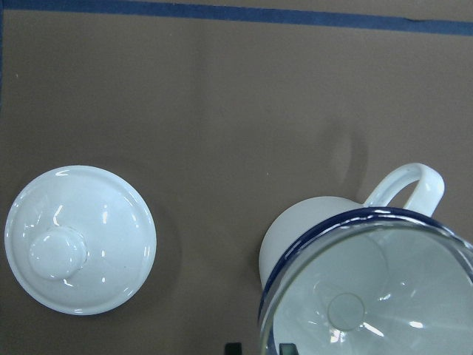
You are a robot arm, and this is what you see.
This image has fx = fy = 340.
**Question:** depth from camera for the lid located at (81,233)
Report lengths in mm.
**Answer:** The camera is 227 mm from the lid located at (81,233).

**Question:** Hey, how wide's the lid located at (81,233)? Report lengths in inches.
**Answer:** It measures about 4.1 in.

